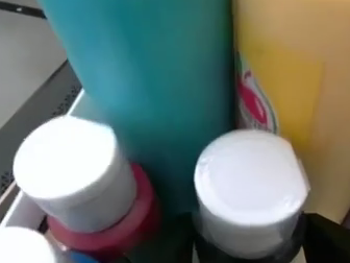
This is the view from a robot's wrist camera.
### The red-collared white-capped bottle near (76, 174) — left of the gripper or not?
yes

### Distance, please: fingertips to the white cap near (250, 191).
Estimated at 3.7 centimetres.

